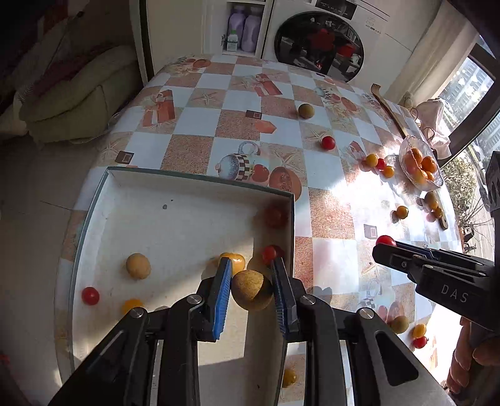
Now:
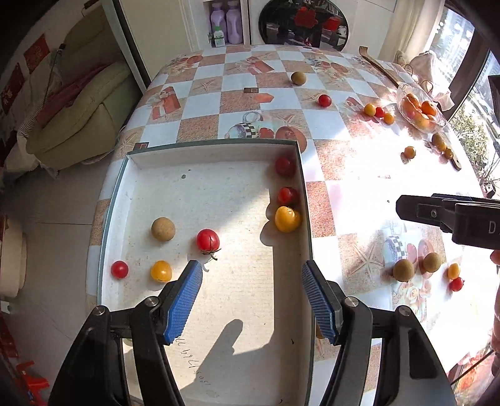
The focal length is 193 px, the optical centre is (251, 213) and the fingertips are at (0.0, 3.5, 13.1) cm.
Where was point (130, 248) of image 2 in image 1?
[102, 274]
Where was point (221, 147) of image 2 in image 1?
[208, 184]
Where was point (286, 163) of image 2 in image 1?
[277, 216]
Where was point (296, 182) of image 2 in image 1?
[284, 237]
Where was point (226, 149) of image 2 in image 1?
[214, 186]
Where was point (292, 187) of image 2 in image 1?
[278, 245]
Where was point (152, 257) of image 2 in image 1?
[124, 291]
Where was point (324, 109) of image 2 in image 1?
[326, 152]
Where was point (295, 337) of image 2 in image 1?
[261, 382]
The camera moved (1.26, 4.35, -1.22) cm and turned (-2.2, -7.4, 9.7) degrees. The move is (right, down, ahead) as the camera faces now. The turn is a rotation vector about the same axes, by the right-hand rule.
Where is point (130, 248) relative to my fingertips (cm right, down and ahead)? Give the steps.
Match in image 1: (102, 274)
Lens distortion: too large to triangulate
Depth by eye ≈ 18.9 cm
Right of the camera ≈ -14.0 cm
Down from the camera ≈ 4.1 cm
Offset = (right, down, depth) − fingertips = (-14.0, 4.1, 18.9) − (0.0, 3.5, 13.1) = (-14.0, 0.6, 5.8) cm
Between the fingers? no
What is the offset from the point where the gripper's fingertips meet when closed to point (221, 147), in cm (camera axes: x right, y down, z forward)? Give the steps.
Match in image 1: (208, 184)
Lens distortion: too large to triangulate
Depth by eye ≈ 20.6 cm
Right of the camera ≈ -3.4 cm
Down from the camera ≈ -7.4 cm
Offset = (right, down, depth) − fingertips = (-3.4, -7.4, 20.6) − (0.0, 3.5, 13.1) = (-3.4, -10.9, 7.5) cm
Between the fingers? no
